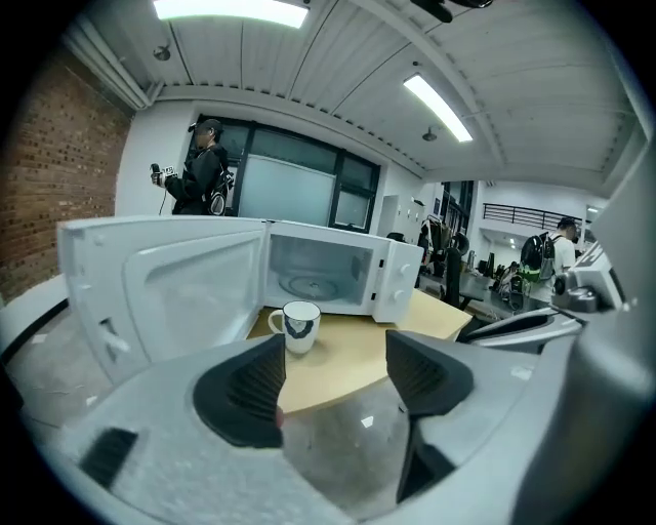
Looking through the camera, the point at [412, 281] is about 0.41 m away.
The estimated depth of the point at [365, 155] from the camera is 2.60 m.
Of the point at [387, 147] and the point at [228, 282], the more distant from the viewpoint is the point at [387, 147].
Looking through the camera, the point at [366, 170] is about 2.83 m away.
